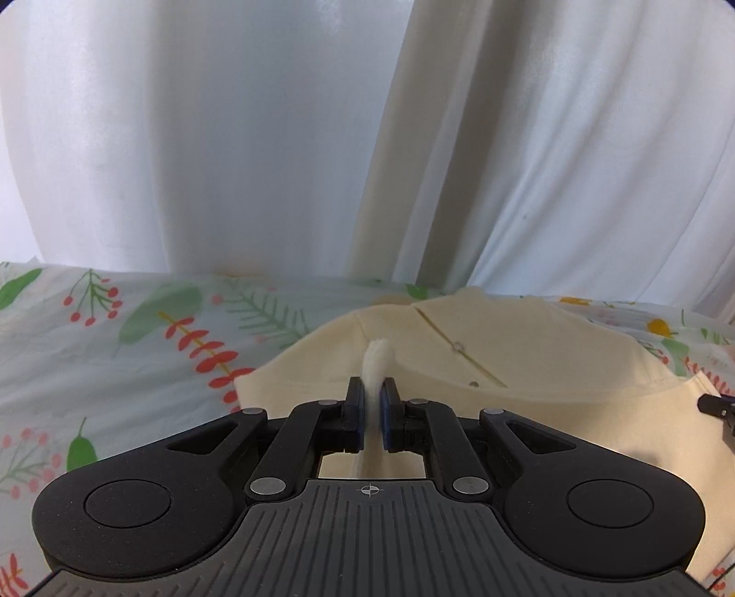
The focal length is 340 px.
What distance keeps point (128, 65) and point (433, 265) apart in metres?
0.362

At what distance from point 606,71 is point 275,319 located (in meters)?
0.392

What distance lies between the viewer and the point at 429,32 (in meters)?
0.191

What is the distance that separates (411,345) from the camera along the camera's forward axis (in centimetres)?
27.4

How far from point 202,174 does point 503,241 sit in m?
0.308

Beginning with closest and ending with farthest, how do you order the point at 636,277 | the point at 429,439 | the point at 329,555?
the point at 329,555 < the point at 429,439 < the point at 636,277

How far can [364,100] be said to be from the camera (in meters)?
0.229

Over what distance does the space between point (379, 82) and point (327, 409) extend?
231 millimetres

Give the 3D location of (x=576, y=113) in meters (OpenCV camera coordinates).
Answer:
(0.197, -0.181, 0.246)

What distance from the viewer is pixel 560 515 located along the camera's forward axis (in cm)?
4.7

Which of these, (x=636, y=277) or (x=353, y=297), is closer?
(x=353, y=297)

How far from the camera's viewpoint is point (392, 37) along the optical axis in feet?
0.633

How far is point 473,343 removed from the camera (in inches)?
11.44

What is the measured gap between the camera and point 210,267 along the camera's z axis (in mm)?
319

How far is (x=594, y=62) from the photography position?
207mm

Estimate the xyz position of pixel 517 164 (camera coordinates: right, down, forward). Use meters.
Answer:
(0.146, -0.137, 0.297)

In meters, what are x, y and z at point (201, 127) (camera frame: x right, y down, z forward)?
(-0.133, -0.139, 0.224)

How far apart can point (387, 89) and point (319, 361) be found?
0.212 meters

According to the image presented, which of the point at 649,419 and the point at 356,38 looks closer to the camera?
the point at 356,38

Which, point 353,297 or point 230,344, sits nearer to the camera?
point 230,344

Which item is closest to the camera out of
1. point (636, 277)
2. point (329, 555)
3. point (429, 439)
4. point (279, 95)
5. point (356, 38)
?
point (329, 555)

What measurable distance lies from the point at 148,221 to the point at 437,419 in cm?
31.9

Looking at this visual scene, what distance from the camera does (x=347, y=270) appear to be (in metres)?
0.348
